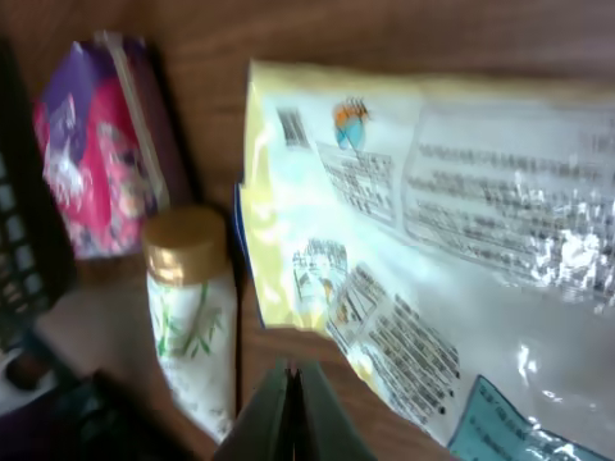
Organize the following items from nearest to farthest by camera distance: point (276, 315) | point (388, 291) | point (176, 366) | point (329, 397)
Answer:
point (329, 397)
point (388, 291)
point (276, 315)
point (176, 366)

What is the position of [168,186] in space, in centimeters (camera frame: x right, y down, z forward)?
(-8.5, -2.7, 25.2)

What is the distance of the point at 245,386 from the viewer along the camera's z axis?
29.9 cm

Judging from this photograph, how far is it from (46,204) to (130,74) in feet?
1.119

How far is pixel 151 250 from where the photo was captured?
0.225m

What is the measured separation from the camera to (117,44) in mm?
238

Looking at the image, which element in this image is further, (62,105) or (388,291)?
(62,105)

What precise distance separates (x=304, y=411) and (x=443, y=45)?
0.419 ft

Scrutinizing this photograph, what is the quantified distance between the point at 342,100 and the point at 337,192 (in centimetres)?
3.5

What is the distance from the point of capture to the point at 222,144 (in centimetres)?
23.9

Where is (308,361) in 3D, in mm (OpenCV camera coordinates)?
(0, 76, 241)

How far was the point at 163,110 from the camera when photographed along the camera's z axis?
0.850 ft

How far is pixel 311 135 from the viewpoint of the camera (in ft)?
0.526

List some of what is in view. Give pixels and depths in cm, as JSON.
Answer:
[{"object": "red packet", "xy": [92, 142], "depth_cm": 23.5}, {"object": "gold cap", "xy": [187, 245], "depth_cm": 22.6}]

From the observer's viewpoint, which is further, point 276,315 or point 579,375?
point 276,315

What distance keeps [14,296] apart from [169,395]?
0.764 feet

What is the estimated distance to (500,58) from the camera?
0.132 meters

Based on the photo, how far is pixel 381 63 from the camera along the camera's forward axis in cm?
16.0
